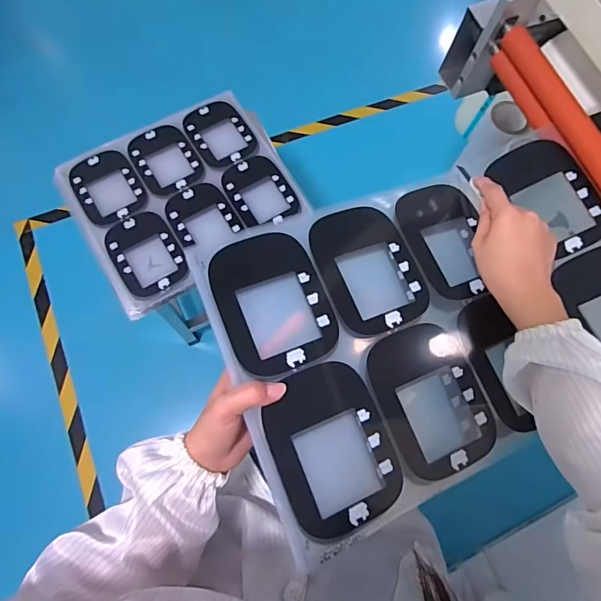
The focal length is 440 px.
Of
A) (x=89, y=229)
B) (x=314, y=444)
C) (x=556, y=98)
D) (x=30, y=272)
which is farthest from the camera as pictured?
(x=30, y=272)

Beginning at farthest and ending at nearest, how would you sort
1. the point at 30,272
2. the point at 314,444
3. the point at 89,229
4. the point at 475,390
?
the point at 30,272 → the point at 89,229 → the point at 475,390 → the point at 314,444

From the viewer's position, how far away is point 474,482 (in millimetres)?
1068

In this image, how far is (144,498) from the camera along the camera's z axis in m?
0.366

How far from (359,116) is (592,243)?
41.80 inches

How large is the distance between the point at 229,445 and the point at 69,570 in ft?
0.505

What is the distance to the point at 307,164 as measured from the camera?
119.7cm

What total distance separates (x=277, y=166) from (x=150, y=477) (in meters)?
0.521

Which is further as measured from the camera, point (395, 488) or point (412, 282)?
point (412, 282)

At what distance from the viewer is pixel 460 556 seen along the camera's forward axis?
3.438 feet

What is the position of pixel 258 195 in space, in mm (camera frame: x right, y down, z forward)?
(-68, -171, 710)

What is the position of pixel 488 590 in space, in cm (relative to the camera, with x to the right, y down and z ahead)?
(41.9, 64.4, 100.8)

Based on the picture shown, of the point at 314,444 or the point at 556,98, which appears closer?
the point at 314,444

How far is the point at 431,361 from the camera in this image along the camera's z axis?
413 millimetres

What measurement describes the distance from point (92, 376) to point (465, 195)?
1031mm

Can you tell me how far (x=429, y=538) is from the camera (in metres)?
0.532

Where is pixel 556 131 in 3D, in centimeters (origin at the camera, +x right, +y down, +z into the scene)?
(27.5, -18.1, 46.1)

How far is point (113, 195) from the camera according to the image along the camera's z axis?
69.5cm

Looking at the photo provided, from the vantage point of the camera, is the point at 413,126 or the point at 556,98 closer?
the point at 556,98

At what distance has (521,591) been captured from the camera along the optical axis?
979mm

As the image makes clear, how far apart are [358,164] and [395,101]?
340 mm

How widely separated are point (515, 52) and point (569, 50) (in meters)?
0.083

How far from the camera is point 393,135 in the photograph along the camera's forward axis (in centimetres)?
129.6
